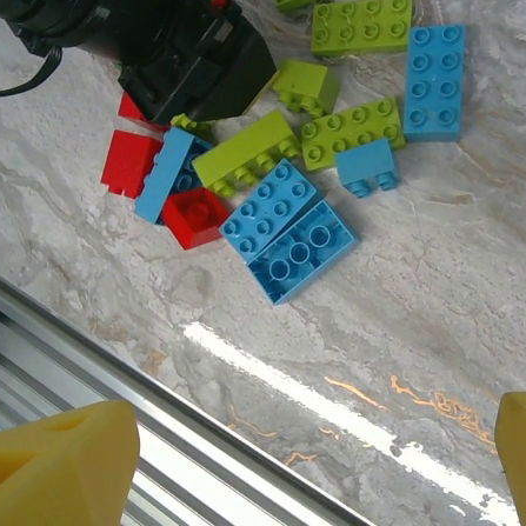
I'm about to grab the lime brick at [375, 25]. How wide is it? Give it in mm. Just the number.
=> 34
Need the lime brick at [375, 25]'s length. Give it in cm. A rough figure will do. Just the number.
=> 6
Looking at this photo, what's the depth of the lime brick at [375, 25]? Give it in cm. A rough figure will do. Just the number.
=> 28
